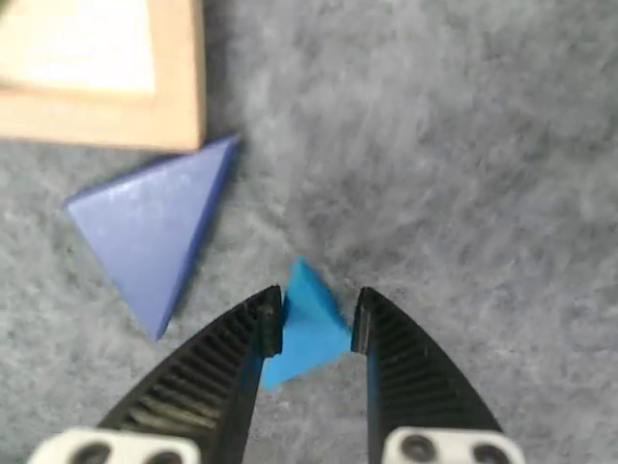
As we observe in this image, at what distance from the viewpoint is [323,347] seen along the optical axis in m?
0.123

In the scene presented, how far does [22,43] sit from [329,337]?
0.334 feet

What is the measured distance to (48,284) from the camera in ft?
0.422

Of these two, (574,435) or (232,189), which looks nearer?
(232,189)

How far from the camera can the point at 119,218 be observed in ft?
0.361

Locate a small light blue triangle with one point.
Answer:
[307,324]

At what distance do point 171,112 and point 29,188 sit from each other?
4.9cm

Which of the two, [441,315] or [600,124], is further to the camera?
[441,315]

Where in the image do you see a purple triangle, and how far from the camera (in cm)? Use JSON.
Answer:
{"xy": [155, 217], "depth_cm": 10.9}

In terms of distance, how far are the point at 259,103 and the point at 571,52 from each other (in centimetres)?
6.9

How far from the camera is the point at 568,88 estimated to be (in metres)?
0.098

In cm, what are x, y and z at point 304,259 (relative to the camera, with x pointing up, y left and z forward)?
(-0.9, 0.0, 12.1)

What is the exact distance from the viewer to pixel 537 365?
5.19 inches

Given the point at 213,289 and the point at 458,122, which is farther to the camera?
the point at 213,289

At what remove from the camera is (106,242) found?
0.113 metres

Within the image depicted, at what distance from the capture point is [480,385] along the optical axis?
0.137 m

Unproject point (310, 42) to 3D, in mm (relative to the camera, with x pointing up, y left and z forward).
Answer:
(41, -1, 97)

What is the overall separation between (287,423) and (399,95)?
4.37 inches

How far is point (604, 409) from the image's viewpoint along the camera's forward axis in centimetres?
13.8
